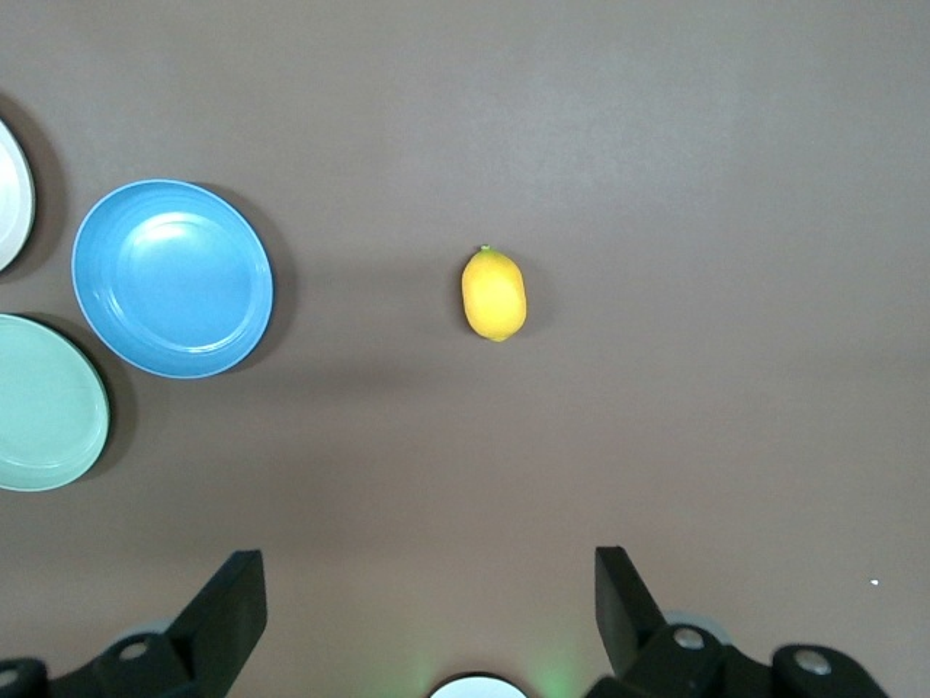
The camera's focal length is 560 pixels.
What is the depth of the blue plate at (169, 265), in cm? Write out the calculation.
True span ~ 20.3 cm
Edge pixels: (73, 279), (272, 279)
Span in the image = 272 - 73 = 199 px
Distance from the camera = focal length * true span / span in the image = 560 * 20.3 / 199 = 57.1 cm
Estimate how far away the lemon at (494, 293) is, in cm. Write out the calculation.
True span ~ 8.7 cm
Edge pixels: (494, 250), (494, 341)
Span in the image = 341 - 250 = 91 px
Distance from the camera = focal length * true span / span in the image = 560 * 8.7 / 91 = 53.5 cm
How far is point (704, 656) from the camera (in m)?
0.099
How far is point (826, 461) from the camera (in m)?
0.633
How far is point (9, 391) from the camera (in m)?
0.617
